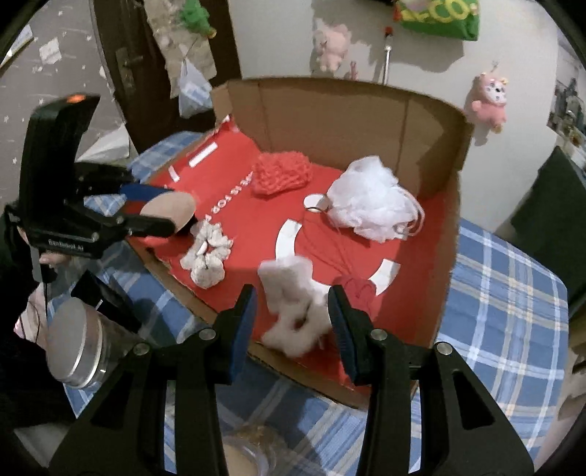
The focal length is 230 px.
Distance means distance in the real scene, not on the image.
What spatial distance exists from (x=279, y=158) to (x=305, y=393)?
25.5cm

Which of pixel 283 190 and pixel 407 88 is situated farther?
pixel 407 88

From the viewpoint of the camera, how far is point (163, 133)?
0.978 meters

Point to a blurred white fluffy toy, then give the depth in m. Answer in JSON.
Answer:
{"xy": [297, 311], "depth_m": 0.182}

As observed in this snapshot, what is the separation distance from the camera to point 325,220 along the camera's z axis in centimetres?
26.6

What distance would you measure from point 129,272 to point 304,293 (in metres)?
0.233

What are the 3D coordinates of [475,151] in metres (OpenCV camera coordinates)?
(0.889, -0.398, 0.763)

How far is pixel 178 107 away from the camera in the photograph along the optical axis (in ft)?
3.215

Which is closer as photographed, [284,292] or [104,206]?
[284,292]

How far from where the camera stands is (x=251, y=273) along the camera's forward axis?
23.0 centimetres

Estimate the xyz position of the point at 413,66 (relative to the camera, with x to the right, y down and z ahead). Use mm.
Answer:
(538, -736, 680)

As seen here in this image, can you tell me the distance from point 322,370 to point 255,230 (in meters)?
0.172

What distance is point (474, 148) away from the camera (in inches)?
29.79

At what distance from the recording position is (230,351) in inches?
2.85

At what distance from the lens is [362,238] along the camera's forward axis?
0.245m

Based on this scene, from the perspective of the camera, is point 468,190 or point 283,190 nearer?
point 283,190

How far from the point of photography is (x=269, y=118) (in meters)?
0.322

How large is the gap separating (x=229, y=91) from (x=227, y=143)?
93 mm
